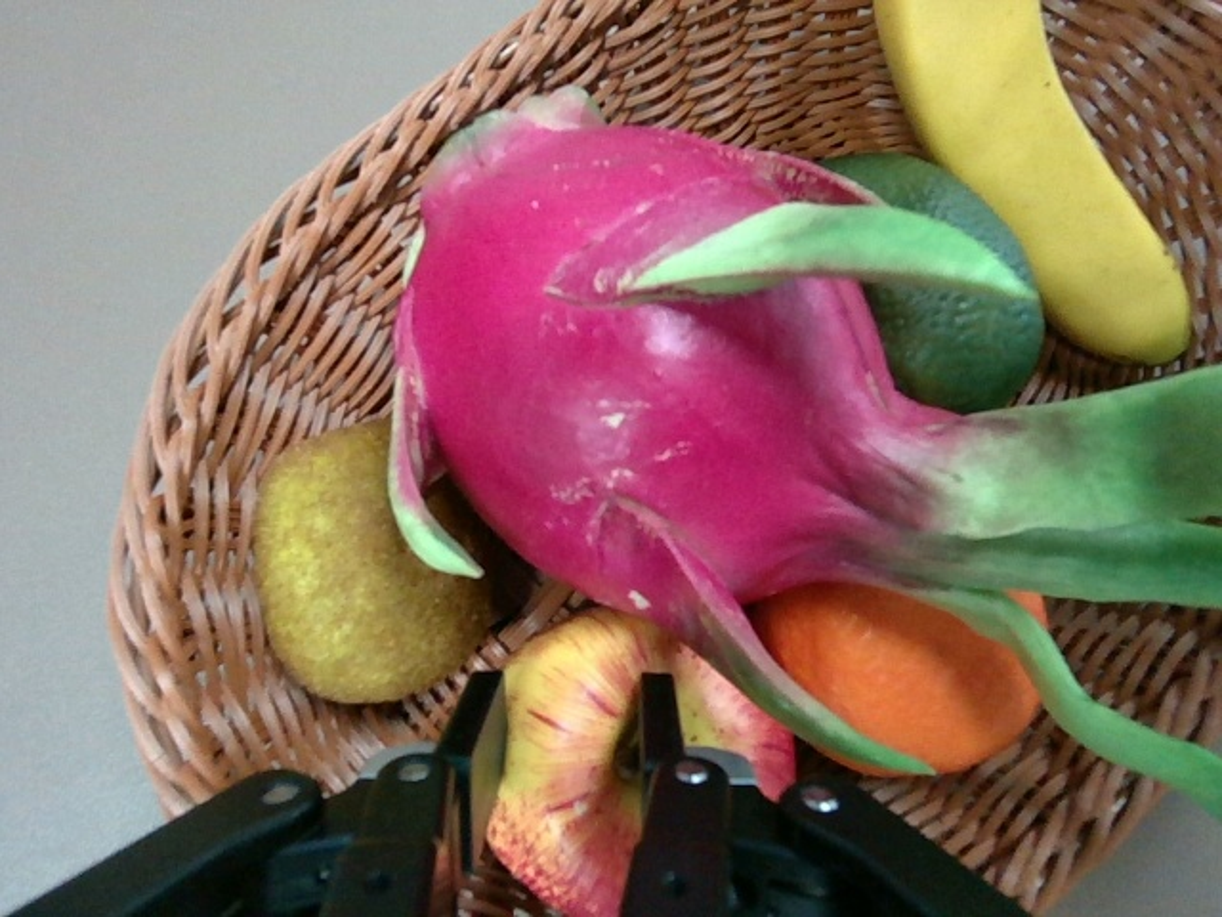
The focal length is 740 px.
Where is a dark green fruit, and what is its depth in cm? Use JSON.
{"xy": [955, 316], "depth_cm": 17.5}
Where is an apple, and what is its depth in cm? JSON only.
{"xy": [575, 734], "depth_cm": 15.0}
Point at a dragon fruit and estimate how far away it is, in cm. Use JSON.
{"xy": [650, 423], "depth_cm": 13.0}
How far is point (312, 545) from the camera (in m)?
0.16
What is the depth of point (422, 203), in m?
0.16
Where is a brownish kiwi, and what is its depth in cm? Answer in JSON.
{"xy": [354, 583], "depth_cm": 16.1}
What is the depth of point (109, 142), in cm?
24.5
